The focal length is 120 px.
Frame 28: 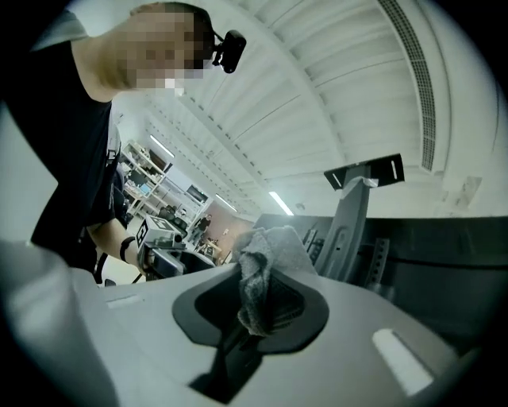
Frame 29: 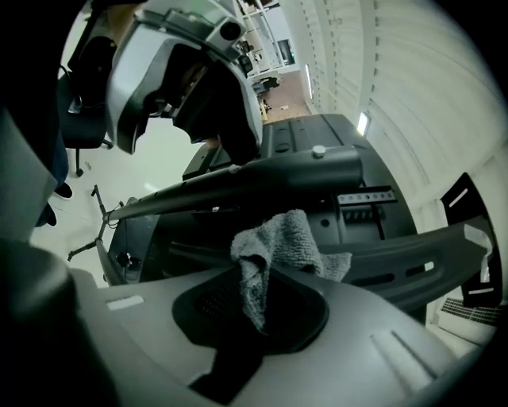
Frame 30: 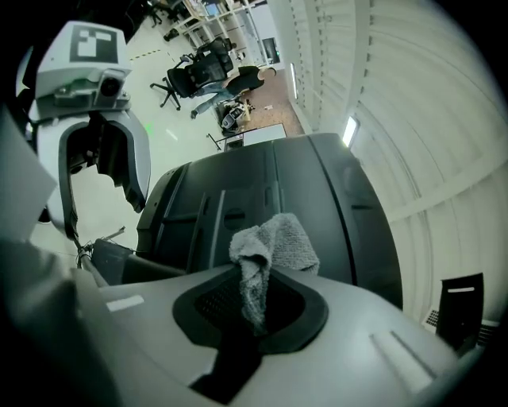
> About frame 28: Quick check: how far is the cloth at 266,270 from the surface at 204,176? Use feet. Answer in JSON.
{"result_ft": 17.8}
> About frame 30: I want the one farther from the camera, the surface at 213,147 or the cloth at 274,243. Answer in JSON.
{"result": "surface at 213,147"}
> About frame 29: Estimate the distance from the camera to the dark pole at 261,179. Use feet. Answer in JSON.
{"result_ft": 0.4}
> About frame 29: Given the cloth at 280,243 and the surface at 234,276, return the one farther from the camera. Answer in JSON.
{"result": "cloth at 280,243"}
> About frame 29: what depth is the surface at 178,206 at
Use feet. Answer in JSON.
{"result_ft": 0.6}
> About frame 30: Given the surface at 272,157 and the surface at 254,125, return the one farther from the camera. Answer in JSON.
{"result": "surface at 254,125"}
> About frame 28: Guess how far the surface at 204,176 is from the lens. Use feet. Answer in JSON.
{"result_ft": 16.1}
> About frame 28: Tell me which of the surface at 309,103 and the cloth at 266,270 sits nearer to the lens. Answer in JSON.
{"result": "cloth at 266,270"}
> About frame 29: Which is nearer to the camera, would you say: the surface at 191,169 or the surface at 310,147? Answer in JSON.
{"result": "surface at 310,147"}
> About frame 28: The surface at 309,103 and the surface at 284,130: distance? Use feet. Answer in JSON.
{"result_ft": 2.0}
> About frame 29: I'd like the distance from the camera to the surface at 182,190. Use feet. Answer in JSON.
{"result_ft": 0.5}
